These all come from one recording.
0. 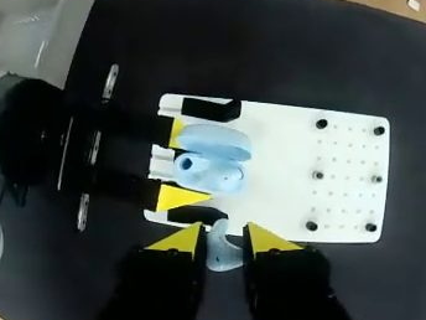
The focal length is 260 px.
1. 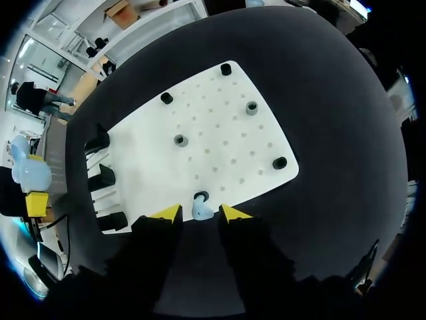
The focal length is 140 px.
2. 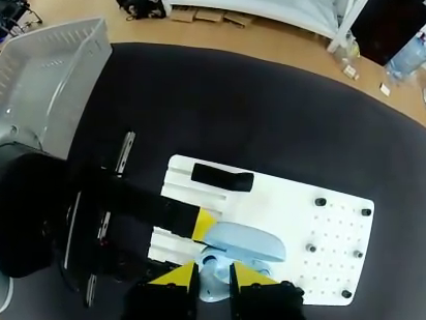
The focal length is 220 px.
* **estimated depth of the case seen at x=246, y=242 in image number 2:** 4 in
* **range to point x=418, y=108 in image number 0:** 11 in
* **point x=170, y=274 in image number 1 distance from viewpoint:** 5 in
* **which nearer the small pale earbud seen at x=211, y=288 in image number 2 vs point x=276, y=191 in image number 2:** the small pale earbud seen at x=211, y=288 in image number 2
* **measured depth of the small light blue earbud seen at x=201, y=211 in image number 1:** 4 in
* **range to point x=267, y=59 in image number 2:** 46 in
